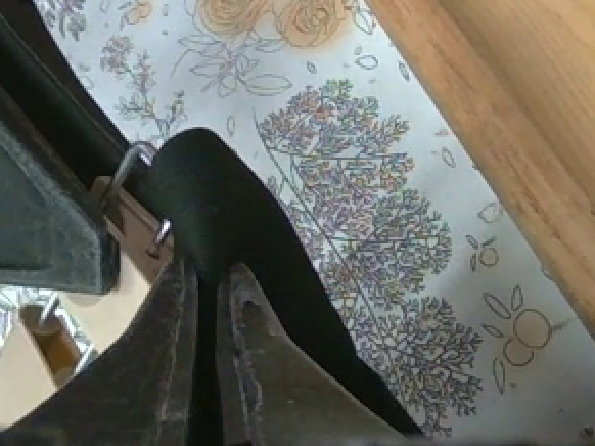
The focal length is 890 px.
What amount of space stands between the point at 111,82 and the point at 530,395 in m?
0.22

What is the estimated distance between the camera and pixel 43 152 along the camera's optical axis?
169 millimetres

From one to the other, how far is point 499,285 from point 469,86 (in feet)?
0.21

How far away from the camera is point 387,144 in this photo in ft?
0.96

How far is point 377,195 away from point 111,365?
0.20 m

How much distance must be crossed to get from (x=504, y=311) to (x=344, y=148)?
3.09 inches

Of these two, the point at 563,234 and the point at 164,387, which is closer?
the point at 164,387

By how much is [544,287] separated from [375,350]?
5.4 cm

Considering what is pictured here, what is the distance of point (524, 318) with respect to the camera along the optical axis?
0.26 m

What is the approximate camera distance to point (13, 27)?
19.5cm

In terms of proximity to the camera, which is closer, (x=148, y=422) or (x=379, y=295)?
(x=148, y=422)

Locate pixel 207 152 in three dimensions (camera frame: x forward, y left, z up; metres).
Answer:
(0.146, 0.015, 0.012)

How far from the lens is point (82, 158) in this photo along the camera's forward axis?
18.3cm

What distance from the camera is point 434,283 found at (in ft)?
0.89

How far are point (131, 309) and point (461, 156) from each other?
14.6 cm

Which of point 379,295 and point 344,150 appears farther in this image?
point 344,150

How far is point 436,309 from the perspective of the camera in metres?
0.27

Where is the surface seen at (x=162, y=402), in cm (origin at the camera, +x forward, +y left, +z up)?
(8.6, 1.3, -1.7)

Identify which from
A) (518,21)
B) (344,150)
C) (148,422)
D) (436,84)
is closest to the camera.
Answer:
(148,422)

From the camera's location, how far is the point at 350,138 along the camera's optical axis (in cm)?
30.1

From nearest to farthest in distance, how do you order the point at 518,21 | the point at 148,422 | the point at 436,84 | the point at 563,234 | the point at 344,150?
the point at 148,422 < the point at 563,234 < the point at 436,84 < the point at 518,21 < the point at 344,150

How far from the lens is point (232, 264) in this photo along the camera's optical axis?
0.14 meters

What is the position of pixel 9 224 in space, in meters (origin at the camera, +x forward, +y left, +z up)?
(0.172, 0.057, 0.000)
